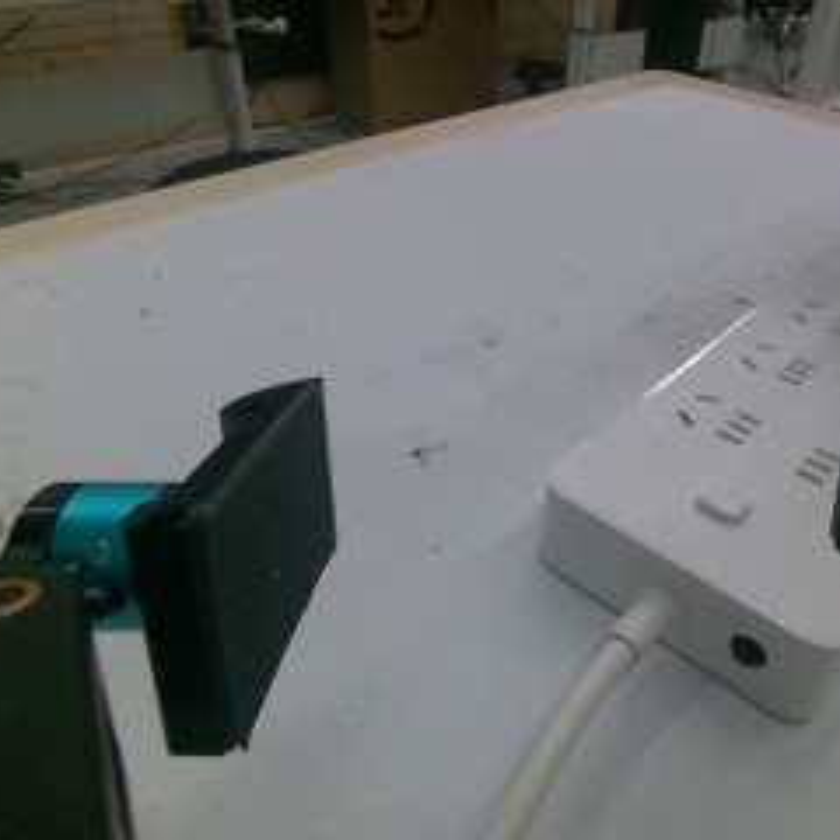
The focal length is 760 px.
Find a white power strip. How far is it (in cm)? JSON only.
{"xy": [691, 495], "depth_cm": 20.6}
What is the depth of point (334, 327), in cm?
32.4
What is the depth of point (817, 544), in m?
0.194
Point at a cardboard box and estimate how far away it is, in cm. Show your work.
Pixel: (411, 47)
Edges: (334, 66), (495, 66)
Size in pixels = 495 - 334 = 161 px
Real size ≈ 56.5 cm
Depth = focal length * real size / size in pixels = 760 * 56.5 / 161 = 266.7 cm
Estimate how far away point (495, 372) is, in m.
0.302
